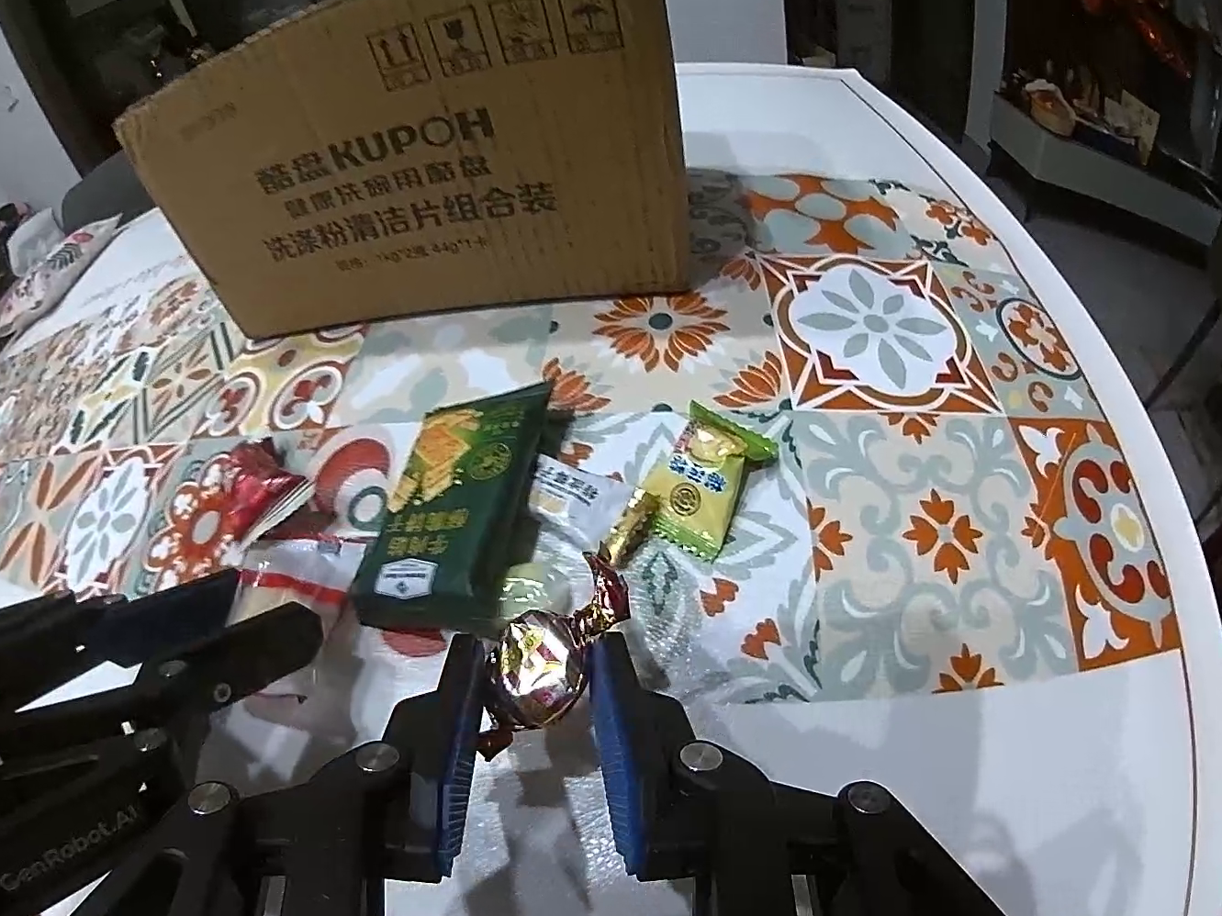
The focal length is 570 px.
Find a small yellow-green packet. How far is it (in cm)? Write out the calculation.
Location: (699, 484)
Endpoints: (665, 458), (736, 500)
Size in pixels = √((736 − 665)² + (500 − 458)²) = 82 px
Physical size ≈ 2.5 cm
Depth = focal length × physical size / size in pixels = 570 × 2.5 / 82 = 17.4 cm
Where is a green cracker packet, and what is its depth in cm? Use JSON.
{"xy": [433, 567], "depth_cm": 15.3}
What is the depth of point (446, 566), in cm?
15.1
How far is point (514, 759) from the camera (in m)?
0.139
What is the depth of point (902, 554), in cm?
14.3
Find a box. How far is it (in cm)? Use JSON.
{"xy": [459, 132], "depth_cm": 16.8}
